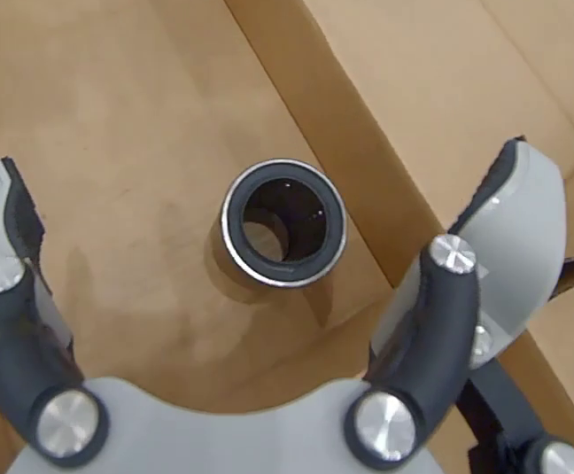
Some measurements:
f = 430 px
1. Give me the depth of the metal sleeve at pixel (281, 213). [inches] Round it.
9 in.
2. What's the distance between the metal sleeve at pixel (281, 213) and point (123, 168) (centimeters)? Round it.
9 cm.
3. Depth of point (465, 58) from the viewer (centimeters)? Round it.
26 cm.
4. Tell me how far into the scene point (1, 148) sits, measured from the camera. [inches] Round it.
8 in.
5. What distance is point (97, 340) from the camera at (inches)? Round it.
9 in.
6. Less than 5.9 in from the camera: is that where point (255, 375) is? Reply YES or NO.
NO.
